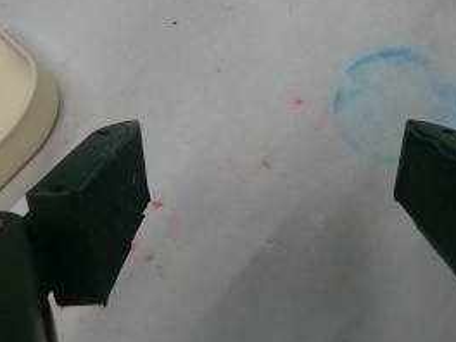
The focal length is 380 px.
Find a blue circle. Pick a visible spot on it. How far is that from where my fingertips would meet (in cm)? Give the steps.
Where the fingertips would meet: pixel (269, 153), depth ≈ 10.8 cm
Blue circle: pixel (396, 88), depth ≈ 14.1 cm
Forward = object depth − fingertip depth = 14.1 − 10.8 = 3.3 cm
Right of the fingertips ≈ 4.9 cm
Down from the fingertips ≈ -2.6 cm
Distance = √(forward² + right² + down²) = √(3.3² + 4.9² + (-2.6)²) = 6.5 cm
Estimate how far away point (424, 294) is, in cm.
11.0
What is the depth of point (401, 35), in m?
0.150
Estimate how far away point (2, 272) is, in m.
0.061
